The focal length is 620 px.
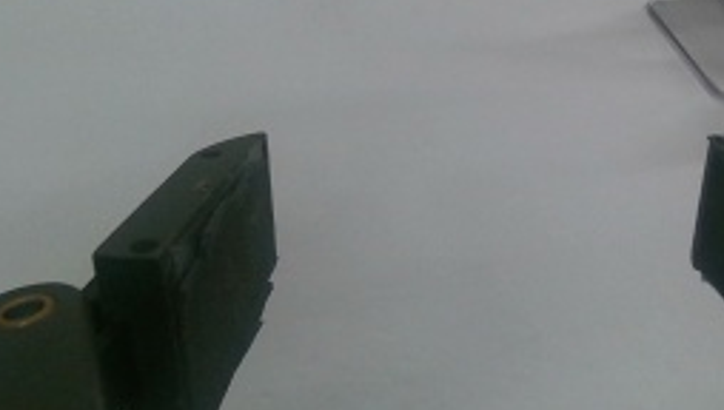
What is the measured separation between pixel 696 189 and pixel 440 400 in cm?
11.6

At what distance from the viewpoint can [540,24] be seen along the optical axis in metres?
0.23

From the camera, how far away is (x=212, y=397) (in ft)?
0.25

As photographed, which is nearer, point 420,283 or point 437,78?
point 420,283

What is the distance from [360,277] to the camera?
0.17 m

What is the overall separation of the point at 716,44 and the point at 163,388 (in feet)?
0.82

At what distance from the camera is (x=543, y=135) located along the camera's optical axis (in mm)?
203

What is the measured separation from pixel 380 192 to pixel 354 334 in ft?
0.14

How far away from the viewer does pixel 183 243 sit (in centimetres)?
6.8

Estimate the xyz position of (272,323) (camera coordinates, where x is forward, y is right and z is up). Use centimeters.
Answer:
(16.0, -2.2, -3.0)

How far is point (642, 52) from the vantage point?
0.23 metres

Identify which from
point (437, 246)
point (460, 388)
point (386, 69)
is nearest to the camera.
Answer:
point (460, 388)

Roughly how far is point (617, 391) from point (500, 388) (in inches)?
1.25

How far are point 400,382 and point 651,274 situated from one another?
8.3cm

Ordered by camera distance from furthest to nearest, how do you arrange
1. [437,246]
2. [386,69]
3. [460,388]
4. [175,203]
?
[386,69]
[437,246]
[460,388]
[175,203]

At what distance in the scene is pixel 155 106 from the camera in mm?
193

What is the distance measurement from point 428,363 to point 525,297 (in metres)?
0.03

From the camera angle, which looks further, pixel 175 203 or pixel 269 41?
pixel 269 41

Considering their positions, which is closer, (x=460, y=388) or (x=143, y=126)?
(x=460, y=388)

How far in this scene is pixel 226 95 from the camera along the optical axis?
19.8 centimetres

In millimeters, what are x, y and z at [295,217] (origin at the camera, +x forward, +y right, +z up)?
(177, -18, -3)

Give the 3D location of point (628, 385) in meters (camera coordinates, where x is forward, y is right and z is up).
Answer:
(0.160, 0.070, -0.048)

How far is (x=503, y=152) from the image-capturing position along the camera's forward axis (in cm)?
19.7
